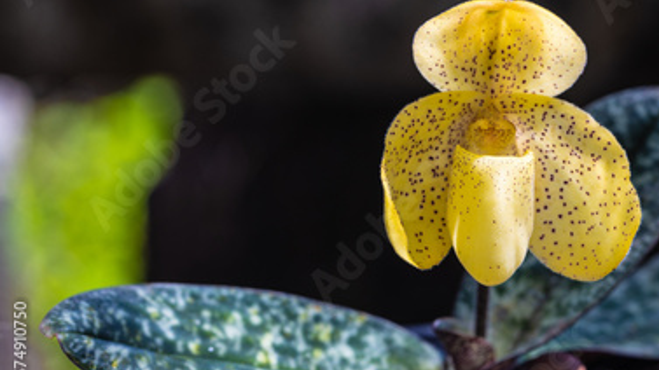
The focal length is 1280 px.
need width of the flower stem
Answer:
Just about 0.1 inches.
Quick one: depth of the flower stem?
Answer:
The flower stem sits about 10.6 inches away.
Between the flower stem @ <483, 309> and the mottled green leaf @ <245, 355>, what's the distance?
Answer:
2.0 inches or so.
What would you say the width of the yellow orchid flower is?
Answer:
Just about 2.1 inches.
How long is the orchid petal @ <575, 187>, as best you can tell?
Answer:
Roughly 1.5 inches at its longest.
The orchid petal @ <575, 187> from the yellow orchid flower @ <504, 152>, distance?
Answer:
My estimate is 0.6 inches.
